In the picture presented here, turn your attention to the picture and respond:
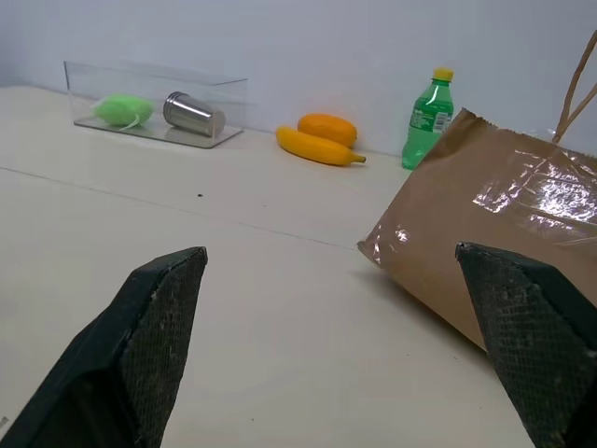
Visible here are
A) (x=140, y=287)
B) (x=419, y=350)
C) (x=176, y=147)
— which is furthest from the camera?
(x=176, y=147)

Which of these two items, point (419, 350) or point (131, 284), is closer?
point (131, 284)

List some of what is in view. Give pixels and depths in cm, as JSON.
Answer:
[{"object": "bag", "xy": [493, 233], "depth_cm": 23.2}]

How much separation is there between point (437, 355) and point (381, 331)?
37 mm

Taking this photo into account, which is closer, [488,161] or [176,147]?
[488,161]

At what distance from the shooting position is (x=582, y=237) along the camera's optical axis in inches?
8.16

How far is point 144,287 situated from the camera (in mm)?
72

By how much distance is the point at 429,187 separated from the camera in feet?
0.875

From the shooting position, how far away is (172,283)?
3.10 inches

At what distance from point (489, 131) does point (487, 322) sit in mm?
210

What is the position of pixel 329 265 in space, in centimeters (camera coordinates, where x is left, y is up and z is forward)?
(-3.1, -3.4, 31.3)

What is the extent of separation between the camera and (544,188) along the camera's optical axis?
0.744ft

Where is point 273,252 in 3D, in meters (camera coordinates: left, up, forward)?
(0.017, -0.024, 0.322)

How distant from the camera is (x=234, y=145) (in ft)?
2.032

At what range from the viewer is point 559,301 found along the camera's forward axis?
2.62 inches

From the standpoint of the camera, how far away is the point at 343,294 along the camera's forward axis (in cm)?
27.6

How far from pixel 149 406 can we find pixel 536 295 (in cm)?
7.5

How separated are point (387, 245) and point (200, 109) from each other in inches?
18.33
